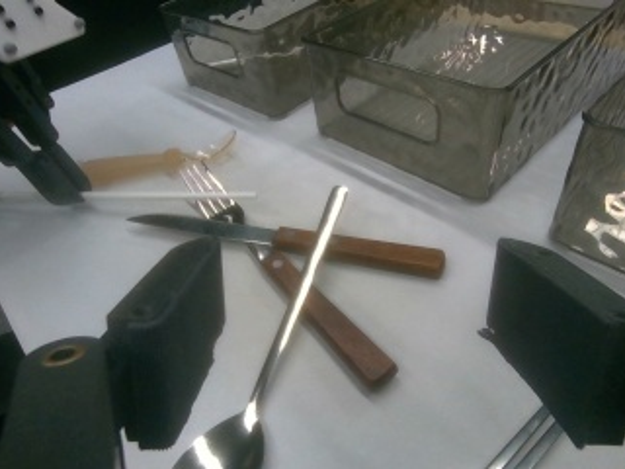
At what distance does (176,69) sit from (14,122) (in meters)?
0.232

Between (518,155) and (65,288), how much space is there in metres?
0.292

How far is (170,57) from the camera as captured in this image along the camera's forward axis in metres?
0.509

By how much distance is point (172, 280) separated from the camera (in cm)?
8.2

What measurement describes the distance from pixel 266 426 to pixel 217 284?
0.369 feet

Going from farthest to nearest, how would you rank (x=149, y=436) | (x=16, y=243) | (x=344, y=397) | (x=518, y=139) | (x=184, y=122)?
(x=184, y=122), (x=16, y=243), (x=518, y=139), (x=344, y=397), (x=149, y=436)

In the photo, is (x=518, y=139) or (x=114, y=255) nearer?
(x=518, y=139)

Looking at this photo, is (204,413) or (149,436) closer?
(149,436)

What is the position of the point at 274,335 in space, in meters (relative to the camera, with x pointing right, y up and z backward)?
(-0.019, -0.051, -0.217)

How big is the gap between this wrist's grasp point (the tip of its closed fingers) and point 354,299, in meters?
0.117

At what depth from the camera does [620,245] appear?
20.2 centimetres

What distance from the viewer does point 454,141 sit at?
0.800ft

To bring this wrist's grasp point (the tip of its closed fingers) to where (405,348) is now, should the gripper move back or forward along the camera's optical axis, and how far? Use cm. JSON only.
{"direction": "forward", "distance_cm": 8.9}

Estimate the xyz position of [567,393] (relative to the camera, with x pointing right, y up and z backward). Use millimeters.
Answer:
(45, -28, -73)

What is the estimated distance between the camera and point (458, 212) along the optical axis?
260mm

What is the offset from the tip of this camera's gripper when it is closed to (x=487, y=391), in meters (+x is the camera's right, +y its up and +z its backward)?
(0.065, -0.059, -0.069)

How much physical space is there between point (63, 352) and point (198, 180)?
0.869 ft

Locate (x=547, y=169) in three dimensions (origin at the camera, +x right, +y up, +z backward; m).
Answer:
(0.156, 0.043, -0.277)

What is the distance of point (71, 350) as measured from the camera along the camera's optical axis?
0.224 ft

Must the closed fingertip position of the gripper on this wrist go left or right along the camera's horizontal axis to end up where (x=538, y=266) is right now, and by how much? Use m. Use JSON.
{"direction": "right", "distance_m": 0.034}

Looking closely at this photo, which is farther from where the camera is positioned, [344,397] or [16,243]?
[16,243]

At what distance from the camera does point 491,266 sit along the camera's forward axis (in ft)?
0.748

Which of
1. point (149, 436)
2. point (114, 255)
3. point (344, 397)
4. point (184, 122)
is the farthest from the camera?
point (184, 122)

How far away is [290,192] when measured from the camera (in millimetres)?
298

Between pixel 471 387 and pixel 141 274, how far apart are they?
19.4cm

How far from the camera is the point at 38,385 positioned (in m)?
0.060

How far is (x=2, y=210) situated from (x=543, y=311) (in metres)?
0.380
